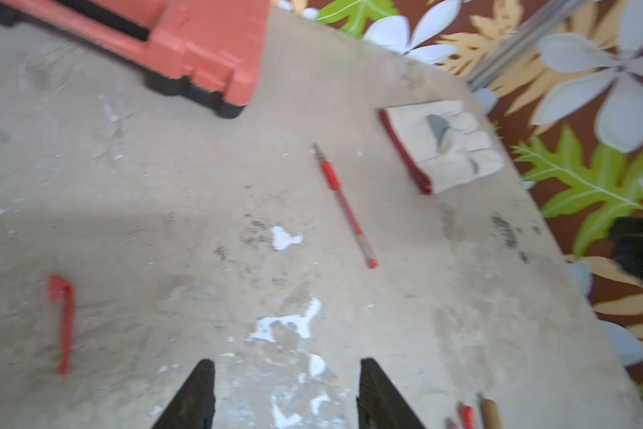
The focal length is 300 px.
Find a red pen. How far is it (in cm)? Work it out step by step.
Pixel: (321, 158)
Edge pixels: (315, 143), (375, 267)
Apparent span = sqrt((375 - 315)^2 + (267 - 143)^2) = 138 px
Physical span ≈ 14.0 cm
Depth = focal length * physical span / apparent span = 300 * 14.0 / 138 = 30.4 cm
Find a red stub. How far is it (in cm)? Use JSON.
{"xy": [61, 290], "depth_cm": 17.8}
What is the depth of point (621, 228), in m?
0.185
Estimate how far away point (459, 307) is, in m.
0.340
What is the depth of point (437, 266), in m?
0.351
